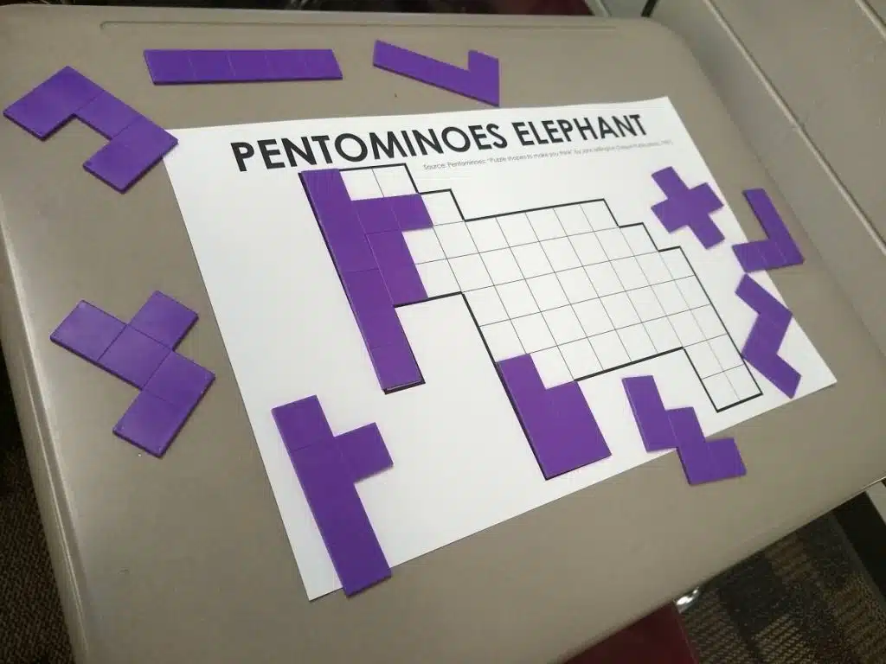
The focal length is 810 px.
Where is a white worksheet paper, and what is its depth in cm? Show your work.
Pixel: (442, 332)
Edges: (208, 290), (799, 327)
Apparent span = √((799 - 208)² + (327 - 290)²) = 592 px
True span ≈ 25.8 cm
Depth = focal length × true span / apparent span = 810 × 25.8 / 592 = 35.3 cm
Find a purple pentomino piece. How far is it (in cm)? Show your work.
Pixel: (337, 487)
Edges: (306, 399), (369, 586)
Apparent span = √((369 - 306)² + (586 - 399)²) = 197 px
True span ≈ 7.6 cm
Depth = focal length × true span / apparent span = 810 × 7.6 / 197 = 31.2 cm
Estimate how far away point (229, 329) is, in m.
0.33
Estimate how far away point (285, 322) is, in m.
0.33
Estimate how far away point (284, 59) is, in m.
0.40
